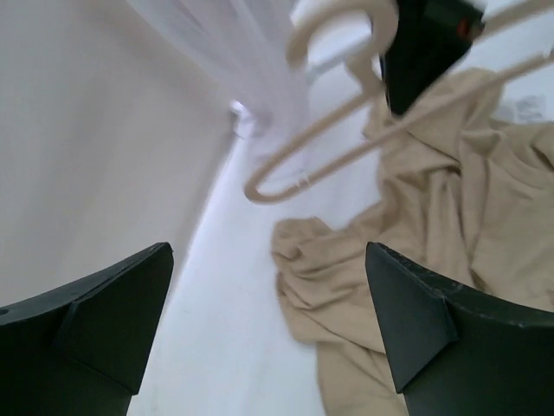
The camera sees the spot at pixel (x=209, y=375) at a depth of 0.554 meters.
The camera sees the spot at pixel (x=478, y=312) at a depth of 0.071 meters.
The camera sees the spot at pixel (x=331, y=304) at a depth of 0.464 meters.
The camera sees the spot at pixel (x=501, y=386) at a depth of 0.061 meters.
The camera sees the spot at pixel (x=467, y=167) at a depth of 0.418 meters.
